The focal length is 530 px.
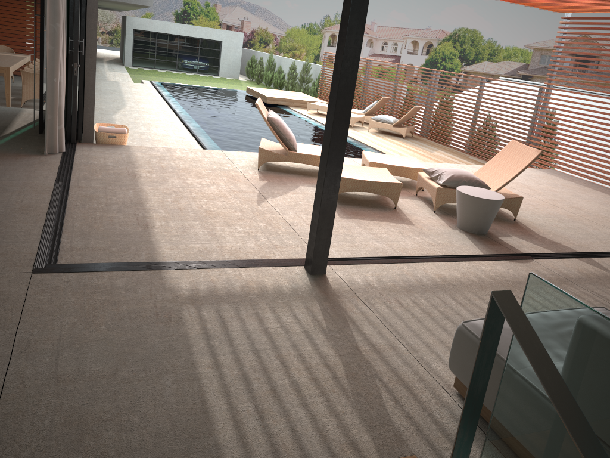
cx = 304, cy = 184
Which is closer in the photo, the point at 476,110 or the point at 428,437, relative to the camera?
the point at 428,437

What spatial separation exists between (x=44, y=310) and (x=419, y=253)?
116 inches

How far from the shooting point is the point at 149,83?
671 inches

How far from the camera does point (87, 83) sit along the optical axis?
6571mm

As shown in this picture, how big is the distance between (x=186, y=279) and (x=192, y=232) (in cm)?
89

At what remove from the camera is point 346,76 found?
3.42 metres

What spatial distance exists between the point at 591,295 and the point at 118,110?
980 centimetres

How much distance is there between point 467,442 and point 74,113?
20.0ft

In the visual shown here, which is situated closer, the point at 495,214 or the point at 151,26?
the point at 495,214

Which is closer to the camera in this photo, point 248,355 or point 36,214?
point 248,355

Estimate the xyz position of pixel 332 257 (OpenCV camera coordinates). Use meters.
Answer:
(0.22, 0.58, 4.18)

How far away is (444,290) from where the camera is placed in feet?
12.5

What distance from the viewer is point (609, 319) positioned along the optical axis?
1.40 meters

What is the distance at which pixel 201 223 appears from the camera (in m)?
4.50

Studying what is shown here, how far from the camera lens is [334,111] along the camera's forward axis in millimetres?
3464

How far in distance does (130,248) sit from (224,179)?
7.39ft

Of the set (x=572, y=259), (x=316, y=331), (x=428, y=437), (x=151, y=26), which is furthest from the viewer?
(x=151, y=26)

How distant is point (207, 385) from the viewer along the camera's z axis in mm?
2430

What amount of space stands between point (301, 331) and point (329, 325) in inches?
8.1

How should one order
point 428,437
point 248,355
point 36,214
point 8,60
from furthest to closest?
point 8,60
point 36,214
point 248,355
point 428,437

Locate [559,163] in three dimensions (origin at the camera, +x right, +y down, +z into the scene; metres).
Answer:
(4.67, -0.40, 9.65)

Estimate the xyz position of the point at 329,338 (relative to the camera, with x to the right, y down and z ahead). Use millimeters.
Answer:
(139, 866, 2969)

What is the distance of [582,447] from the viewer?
1.20m
